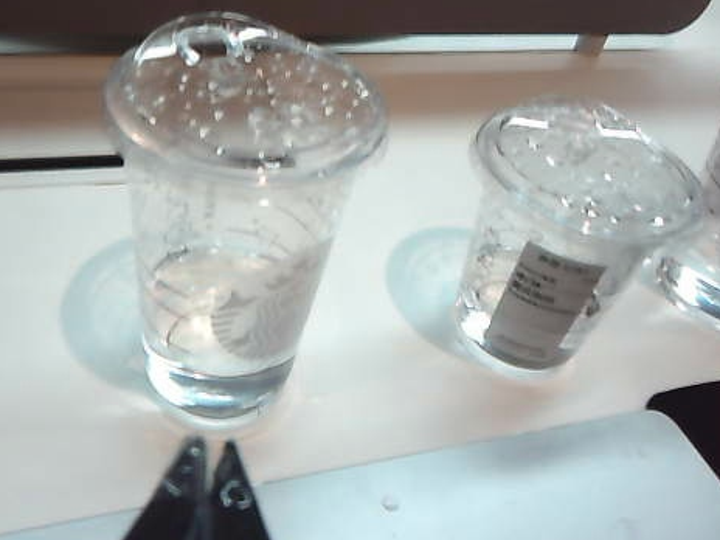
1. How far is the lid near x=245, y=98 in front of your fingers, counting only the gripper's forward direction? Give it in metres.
0.151 metres.
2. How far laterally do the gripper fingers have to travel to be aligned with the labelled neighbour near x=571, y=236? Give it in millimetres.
Right by 121 millimetres.
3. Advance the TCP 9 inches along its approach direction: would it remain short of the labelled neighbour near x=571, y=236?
No.
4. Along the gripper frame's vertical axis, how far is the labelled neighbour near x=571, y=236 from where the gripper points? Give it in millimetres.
Down by 73 millimetres.
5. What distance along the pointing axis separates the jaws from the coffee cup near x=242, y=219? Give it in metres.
0.122 metres.
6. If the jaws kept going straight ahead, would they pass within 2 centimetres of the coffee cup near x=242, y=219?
No.
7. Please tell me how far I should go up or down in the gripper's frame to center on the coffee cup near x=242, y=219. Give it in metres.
Down by 0.037 metres.
